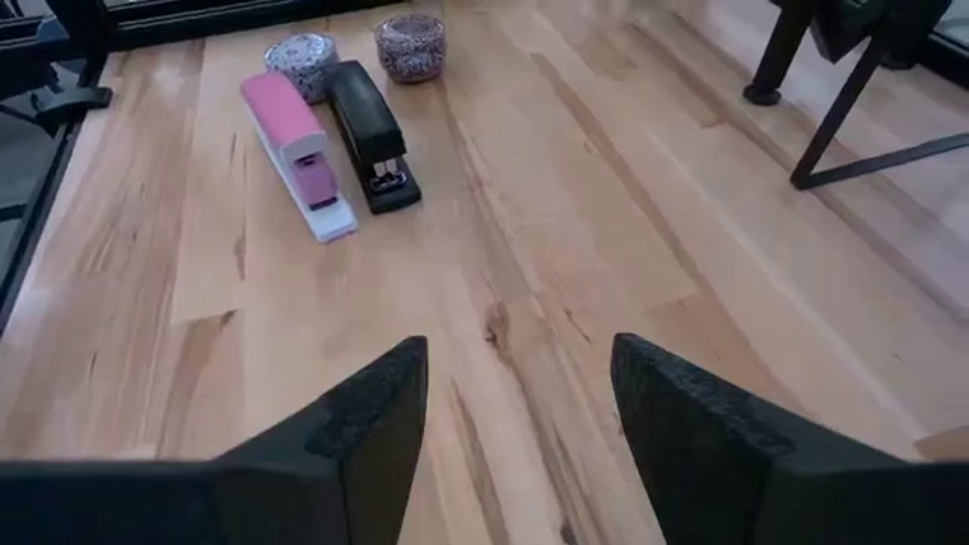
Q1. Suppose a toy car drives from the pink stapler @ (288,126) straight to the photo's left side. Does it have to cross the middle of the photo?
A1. No

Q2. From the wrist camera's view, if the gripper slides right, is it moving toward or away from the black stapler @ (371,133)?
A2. Away from

